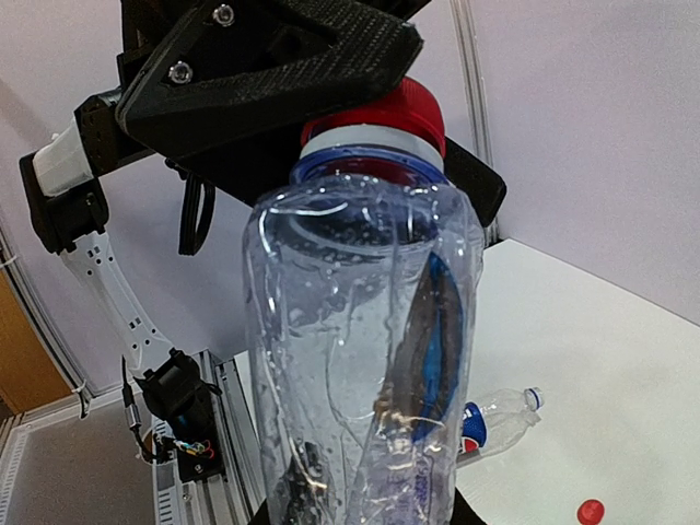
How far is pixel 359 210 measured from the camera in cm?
6.5

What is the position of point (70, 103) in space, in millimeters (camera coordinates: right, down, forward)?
(-443, -261, 465)

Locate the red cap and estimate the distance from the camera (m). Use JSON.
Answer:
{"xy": [377, 115], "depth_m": 0.078}

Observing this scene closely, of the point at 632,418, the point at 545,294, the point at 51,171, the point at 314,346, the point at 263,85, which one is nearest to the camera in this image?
the point at 314,346

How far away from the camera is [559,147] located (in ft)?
2.067

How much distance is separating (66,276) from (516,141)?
0.954m

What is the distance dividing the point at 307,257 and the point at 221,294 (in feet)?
2.182

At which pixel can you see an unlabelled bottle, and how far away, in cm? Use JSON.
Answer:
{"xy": [361, 361], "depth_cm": 5.8}

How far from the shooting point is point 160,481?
43.8cm

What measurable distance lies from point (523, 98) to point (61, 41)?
86.7 cm

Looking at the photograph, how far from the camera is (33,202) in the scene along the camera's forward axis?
0.318m

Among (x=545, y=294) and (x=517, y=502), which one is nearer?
(x=517, y=502)

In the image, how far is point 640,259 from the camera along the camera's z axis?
536 millimetres

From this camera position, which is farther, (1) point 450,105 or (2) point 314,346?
(1) point 450,105

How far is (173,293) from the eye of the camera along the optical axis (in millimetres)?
649

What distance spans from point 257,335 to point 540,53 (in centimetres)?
76.9

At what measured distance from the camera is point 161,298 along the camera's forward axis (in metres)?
0.642

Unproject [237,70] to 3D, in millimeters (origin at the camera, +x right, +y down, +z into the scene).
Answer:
(-29, -54, 93)

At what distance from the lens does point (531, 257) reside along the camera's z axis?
29.89 inches
